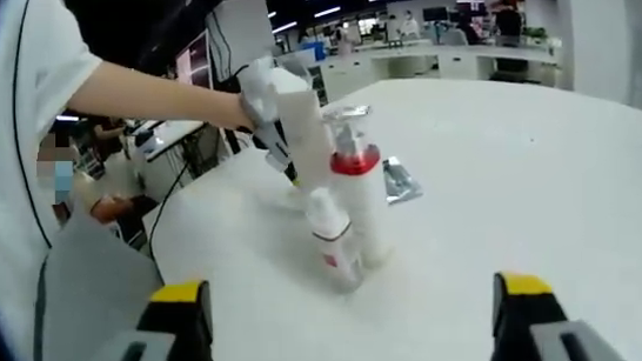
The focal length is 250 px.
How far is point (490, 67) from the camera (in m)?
2.376
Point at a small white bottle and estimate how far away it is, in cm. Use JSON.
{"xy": [334, 235], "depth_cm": 19.5}
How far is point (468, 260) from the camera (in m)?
0.232
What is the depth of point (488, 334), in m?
0.154
